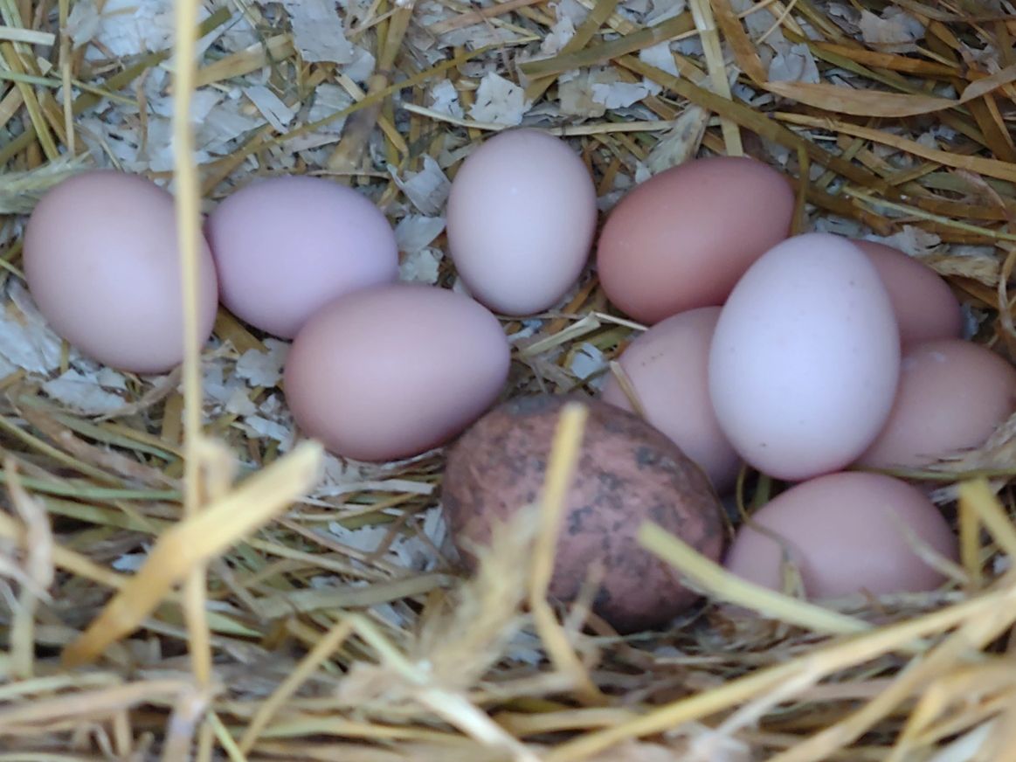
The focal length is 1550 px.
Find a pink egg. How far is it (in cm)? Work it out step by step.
Pixel: (805, 359)
Edges: (786, 479), (825, 235)
Span in the image = √((825 − 786)² + (479 − 235)²) = 247 px
Real span ≈ 5.6 cm
Distance = focal length × real span / span in the image = 1550 × 5.6 / 247 = 35.1 cm
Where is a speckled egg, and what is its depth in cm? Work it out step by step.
Pixel: (591, 506)
Edges: (459, 439), (717, 559)
Span in the image = √((717 − 459)² + (559 − 439)²) = 285 px
Real span ≈ 6.4 cm
Distance = focal length × real span / span in the image = 1550 × 6.4 / 285 = 34.8 cm
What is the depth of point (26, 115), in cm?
41.2
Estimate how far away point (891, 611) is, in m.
0.312
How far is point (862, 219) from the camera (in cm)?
42.4
